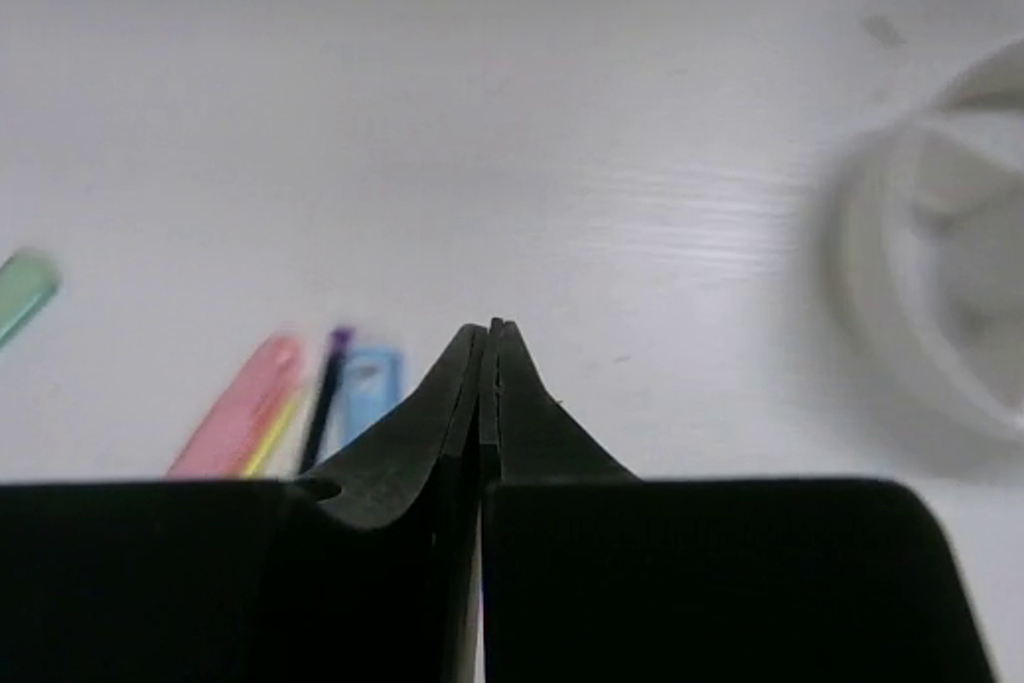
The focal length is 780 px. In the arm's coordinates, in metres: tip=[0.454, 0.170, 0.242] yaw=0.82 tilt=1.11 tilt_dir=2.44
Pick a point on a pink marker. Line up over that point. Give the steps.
Pink marker: at (223, 445)
Where the gripper would land: (561, 389)
Offset right in the image ≈ -0.154 m
Offset up in the image ≈ -0.023 m
Image right, in the arm's axes = (cos(yaw), sin(yaw)) = (cos(0.82), sin(0.82)) = (0.682, 0.731)
Image up, in the arm's axes = (-sin(yaw), cos(yaw)) = (-0.731, 0.682)
Move = offset right × image right + offset up × image up = -0.154 × (0.682, 0.731) + (-0.023) × (-0.731, 0.682) = (-0.088, -0.128) m
Target = tip + move = (0.454, 0.170) + (-0.088, -0.128) = (0.366, 0.042) m
Distance to move = √((-0.088)² + (-0.128)²) = 0.155 m
Lined up already (within 0.02 m)? 0.155 ≥ 0.02, so no
